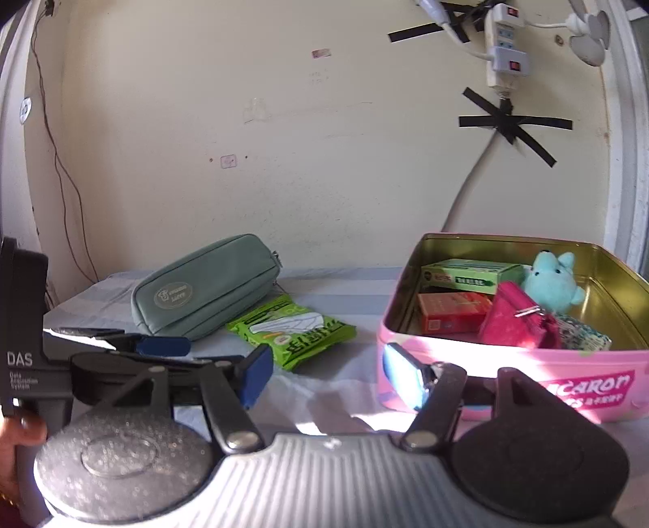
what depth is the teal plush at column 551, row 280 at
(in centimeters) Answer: That's 27.8 cm.
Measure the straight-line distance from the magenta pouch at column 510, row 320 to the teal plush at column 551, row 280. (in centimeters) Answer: They're about 11.7 cm apart.
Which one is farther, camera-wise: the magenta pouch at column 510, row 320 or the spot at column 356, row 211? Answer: The spot at column 356, row 211 is more distant.
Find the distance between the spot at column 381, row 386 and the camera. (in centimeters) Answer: Roughly 21.7 cm from the viewpoint.
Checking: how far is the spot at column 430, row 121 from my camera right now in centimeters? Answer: I'd estimate 41.7 cm.
